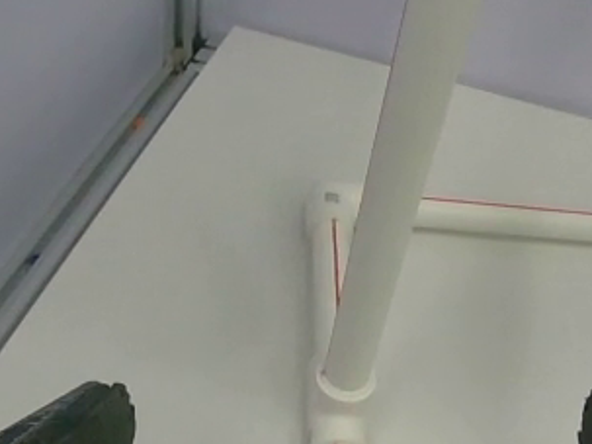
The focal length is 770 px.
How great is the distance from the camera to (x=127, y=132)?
2.237 ft

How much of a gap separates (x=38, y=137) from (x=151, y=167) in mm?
81

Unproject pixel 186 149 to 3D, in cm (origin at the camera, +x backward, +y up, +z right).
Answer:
(-62.3, 5.5, -8.4)

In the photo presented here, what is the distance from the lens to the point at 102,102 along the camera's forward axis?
2.188 feet

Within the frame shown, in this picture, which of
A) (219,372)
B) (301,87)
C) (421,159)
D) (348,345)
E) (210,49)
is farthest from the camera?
(210,49)

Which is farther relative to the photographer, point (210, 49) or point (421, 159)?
point (210, 49)

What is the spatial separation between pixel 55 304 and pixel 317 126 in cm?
27.2

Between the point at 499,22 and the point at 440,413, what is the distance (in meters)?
0.394

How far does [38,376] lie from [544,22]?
1.678 feet

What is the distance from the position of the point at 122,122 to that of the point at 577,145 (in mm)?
405

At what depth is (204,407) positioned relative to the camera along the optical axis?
0.443m

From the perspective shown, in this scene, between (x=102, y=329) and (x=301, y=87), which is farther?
(x=301, y=87)

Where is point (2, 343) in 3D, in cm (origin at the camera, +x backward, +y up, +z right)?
(-47.7, -7.4, -17.7)

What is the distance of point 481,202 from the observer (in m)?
0.603

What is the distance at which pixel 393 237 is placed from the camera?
0.357 metres

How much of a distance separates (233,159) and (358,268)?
267 mm

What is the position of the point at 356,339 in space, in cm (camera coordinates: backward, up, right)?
(-40.3, -6.2, 3.2)

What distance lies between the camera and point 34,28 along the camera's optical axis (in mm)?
548

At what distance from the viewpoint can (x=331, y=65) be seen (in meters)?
0.735

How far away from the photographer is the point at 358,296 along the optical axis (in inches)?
15.13

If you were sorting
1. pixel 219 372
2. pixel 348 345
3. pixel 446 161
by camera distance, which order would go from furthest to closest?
pixel 446 161 → pixel 219 372 → pixel 348 345

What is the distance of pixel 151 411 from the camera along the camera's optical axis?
17.23 inches

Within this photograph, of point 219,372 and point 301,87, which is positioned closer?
point 219,372
